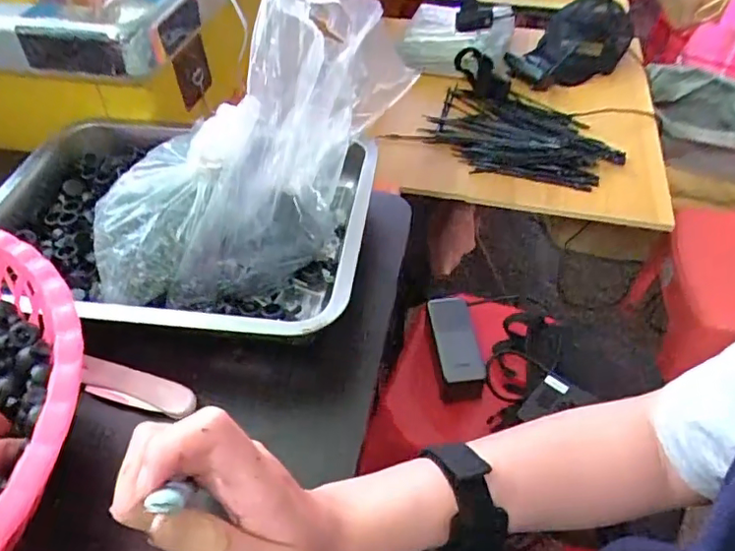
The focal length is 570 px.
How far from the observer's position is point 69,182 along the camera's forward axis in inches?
20.76

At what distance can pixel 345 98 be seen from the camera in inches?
20.75

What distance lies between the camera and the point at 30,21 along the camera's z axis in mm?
492

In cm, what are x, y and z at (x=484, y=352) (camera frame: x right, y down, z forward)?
(15.5, 10.2, 75.7)

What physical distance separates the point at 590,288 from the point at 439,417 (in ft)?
3.484

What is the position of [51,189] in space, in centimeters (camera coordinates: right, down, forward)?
(-28.3, -7.7, 51.6)

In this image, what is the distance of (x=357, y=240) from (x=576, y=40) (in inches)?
37.85

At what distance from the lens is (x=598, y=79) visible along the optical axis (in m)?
1.183

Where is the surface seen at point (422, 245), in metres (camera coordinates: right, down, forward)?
(0.105, -0.057, 1.091)

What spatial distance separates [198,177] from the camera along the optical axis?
1.456 feet

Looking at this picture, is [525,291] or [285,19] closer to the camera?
[285,19]

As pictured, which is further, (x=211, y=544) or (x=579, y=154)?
(x=579, y=154)

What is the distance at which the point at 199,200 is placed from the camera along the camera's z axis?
448 millimetres

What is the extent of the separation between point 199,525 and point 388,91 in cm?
45.1

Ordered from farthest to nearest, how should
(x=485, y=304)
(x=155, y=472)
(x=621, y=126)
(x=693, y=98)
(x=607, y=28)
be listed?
(x=693, y=98), (x=607, y=28), (x=621, y=126), (x=485, y=304), (x=155, y=472)

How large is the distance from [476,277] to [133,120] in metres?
1.058

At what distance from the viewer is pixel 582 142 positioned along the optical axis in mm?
986

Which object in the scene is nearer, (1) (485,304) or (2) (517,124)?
(1) (485,304)

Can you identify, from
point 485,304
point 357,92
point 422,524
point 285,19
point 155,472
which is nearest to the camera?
point 155,472

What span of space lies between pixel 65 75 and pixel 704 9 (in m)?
2.269

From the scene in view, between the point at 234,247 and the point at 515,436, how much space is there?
23.7 cm

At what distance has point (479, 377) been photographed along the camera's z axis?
70.1 cm

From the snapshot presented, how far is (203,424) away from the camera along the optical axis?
23.0 centimetres
